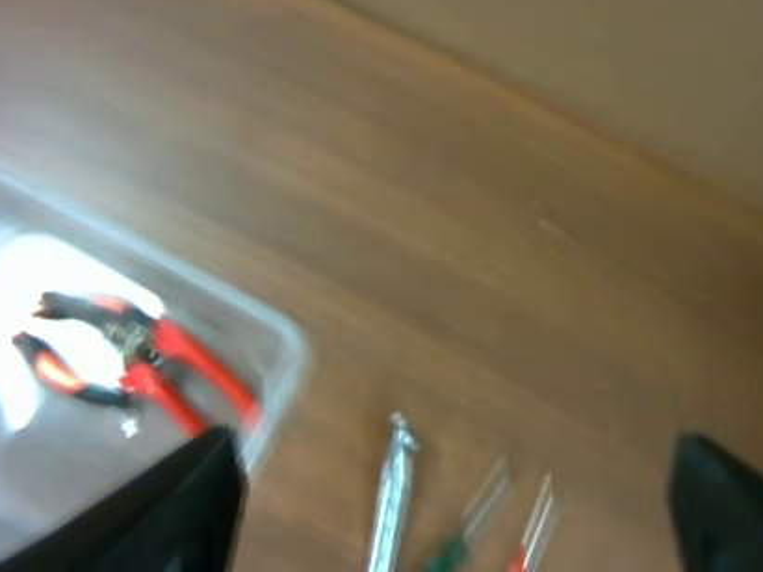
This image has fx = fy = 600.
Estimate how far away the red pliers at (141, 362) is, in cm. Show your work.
Physical size ≈ 5.8 cm
Edge pixels: (127, 405), (156, 319)
Apparent size = sqrt((156 - 127)^2 + (405 - 319)^2) = 91 px
Depth = focal length * physical size / apparent size = 600 * 5.8 / 91 = 38.2 cm
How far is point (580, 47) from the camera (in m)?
0.481
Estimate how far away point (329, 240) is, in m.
0.447
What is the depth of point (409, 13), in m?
0.523
